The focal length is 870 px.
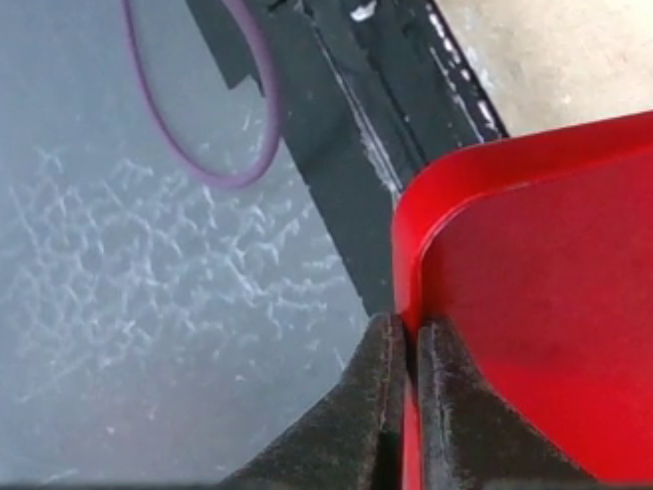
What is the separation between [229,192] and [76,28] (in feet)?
0.53

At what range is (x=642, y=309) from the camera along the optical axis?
15.5 centimetres

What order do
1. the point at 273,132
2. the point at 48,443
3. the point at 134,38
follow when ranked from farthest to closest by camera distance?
the point at 48,443, the point at 134,38, the point at 273,132

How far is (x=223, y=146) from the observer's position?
0.50m

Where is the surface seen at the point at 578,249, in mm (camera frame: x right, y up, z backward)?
(42, -1, -142)

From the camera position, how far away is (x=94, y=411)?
59.3 centimetres

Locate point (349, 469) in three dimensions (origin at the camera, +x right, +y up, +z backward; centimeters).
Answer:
(0.2, -2.1, -8.1)

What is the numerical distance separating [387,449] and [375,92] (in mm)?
361

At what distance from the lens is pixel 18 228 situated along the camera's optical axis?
622 millimetres

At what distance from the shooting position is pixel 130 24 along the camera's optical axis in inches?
20.96

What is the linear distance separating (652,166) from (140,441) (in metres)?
0.49

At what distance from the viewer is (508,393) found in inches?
6.40

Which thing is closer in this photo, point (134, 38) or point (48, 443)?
point (134, 38)

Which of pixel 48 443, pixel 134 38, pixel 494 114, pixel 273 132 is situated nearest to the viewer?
pixel 494 114

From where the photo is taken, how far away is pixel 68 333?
0.60 metres

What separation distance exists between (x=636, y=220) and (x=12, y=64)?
54.7 cm

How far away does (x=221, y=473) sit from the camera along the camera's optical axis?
20.72 inches

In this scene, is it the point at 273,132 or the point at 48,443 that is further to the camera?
the point at 48,443

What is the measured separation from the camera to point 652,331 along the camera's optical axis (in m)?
0.16

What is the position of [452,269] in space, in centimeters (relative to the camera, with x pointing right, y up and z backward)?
(2.1, -0.4, -14.0)

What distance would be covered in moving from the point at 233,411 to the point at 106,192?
16.2 cm

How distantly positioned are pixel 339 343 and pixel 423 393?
0.36m
